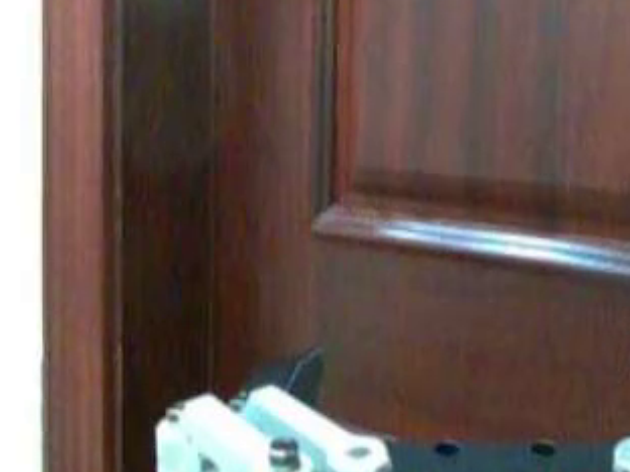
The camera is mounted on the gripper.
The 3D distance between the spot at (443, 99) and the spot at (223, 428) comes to 15.6 inches.
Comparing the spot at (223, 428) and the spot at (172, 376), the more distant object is the spot at (172, 376).
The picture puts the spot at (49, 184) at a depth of 24.0 inches.
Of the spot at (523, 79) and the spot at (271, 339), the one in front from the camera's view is the spot at (523, 79).
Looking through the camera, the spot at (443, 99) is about 20.2 inches away.
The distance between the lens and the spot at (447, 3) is 19.8 inches.
